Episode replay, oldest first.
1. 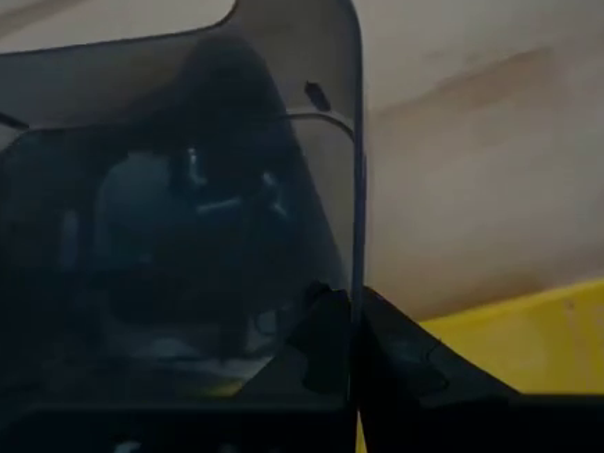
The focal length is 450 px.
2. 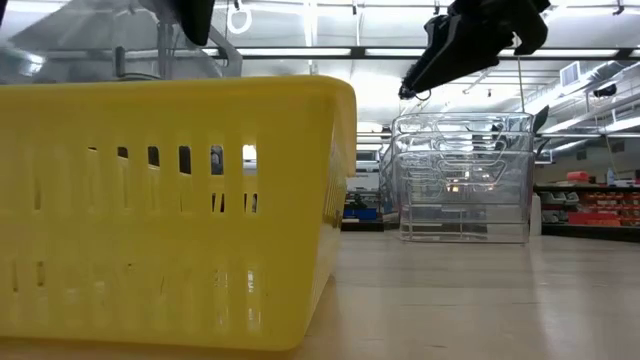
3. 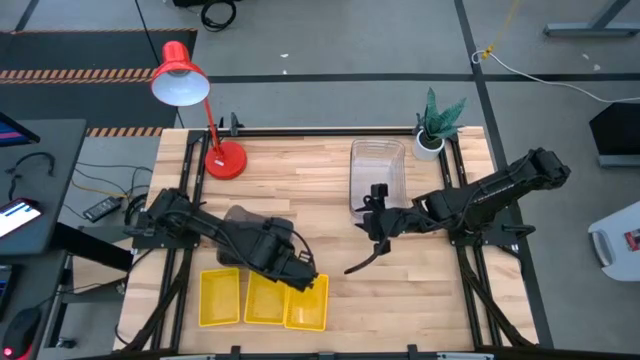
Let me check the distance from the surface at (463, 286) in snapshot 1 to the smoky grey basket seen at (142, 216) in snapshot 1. About 213mm.
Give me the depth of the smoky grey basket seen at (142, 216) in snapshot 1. About 298mm.
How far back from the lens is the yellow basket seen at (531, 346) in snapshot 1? About 278mm.
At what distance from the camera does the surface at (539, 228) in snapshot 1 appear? About 276mm.
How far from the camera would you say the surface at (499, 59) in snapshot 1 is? About 275mm.
